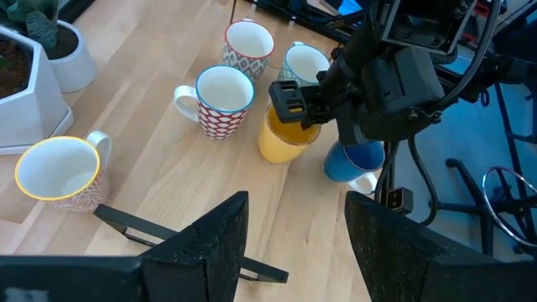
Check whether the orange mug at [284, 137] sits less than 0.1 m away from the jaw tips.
No
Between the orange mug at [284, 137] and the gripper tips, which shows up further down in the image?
The gripper tips
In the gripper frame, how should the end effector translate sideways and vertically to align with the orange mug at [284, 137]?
Right: 0.010 m / down: 0.070 m
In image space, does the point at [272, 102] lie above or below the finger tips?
Above
